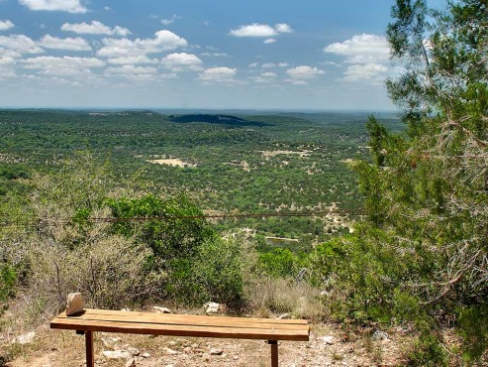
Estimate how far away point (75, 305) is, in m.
3.947
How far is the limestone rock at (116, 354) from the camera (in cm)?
473.0
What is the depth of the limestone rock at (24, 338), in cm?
512.9
